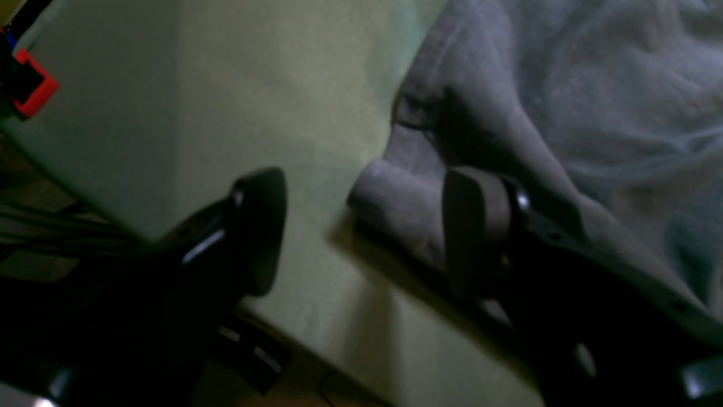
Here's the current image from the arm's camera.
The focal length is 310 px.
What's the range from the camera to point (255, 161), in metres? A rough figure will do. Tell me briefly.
The distance from the camera to point (255, 161) is 0.17 m.
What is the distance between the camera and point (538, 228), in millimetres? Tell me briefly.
In camera coordinates, point (538, 228) has a depth of 73 mm.
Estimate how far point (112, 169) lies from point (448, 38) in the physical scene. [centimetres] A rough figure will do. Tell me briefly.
Measured in 3D, the distance from point (448, 38) to point (112, 169) is 20 cm.
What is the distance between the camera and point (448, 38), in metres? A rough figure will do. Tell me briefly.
The camera is separated from point (448, 38) by 0.17 m.
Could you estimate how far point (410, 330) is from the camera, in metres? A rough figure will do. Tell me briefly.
The range from the camera to point (410, 330) is 0.14 m.
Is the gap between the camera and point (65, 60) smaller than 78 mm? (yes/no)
No
